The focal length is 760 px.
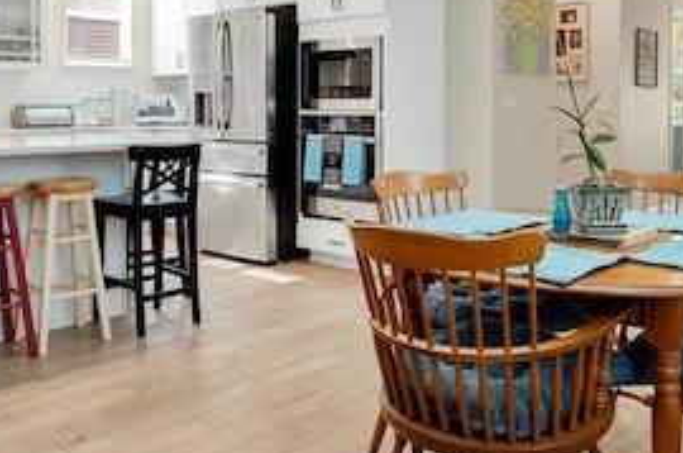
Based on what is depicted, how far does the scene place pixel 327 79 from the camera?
5.23 metres

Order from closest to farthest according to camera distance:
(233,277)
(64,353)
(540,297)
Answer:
(540,297) < (64,353) < (233,277)

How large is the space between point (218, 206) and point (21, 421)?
2960mm

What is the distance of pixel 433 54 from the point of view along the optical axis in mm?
5085

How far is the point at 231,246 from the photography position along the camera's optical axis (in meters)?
5.71

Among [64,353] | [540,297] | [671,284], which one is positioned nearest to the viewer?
[671,284]

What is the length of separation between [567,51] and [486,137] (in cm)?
169

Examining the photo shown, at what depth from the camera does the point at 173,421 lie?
115 inches

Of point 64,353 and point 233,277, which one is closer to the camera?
point 64,353

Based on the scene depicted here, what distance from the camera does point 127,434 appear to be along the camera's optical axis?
2831 millimetres

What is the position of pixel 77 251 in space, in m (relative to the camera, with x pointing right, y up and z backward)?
(-1.30, -0.10, -4.00)

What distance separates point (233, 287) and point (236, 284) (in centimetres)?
7

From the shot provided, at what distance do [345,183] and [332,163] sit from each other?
0.20 metres

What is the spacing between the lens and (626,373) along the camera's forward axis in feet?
6.09

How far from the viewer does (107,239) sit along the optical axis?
167 inches

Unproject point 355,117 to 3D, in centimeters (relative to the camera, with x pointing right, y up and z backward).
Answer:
(11, 74, -504)

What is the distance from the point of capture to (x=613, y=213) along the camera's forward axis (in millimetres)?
2081

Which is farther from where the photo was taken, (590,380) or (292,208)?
(292,208)

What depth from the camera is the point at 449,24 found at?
17.0 ft

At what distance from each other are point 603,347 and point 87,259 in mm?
3032

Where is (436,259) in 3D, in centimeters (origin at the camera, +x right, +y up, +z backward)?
(19, -6, -150)

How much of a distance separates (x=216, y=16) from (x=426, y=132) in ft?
6.24
